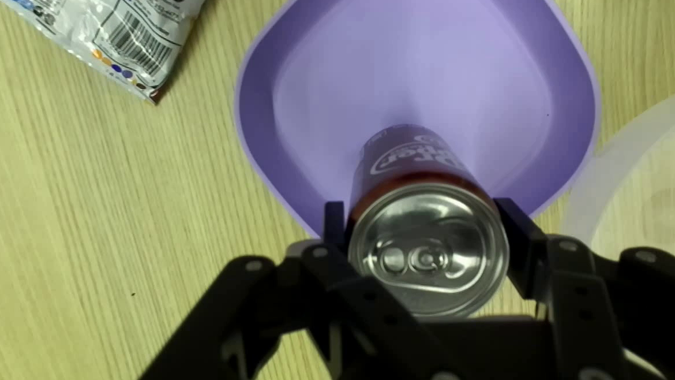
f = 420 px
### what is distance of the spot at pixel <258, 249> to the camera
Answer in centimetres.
In this image, the depth of the spot at pixel <258, 249> is roughly 29.7 centimetres.

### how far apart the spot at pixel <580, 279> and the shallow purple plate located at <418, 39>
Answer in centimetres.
The distance separating the spot at pixel <580, 279> and the shallow purple plate located at <418, 39> is roughly 19.0 centimetres.

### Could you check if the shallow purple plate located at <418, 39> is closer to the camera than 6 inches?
No.

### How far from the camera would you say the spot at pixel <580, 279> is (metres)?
From where the picture was taken, the spot at pixel <580, 279> is about 0.097 metres away.

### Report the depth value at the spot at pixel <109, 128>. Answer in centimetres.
The camera is separated from the spot at pixel <109, 128> by 27.9 centimetres.

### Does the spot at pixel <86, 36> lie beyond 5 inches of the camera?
Yes.

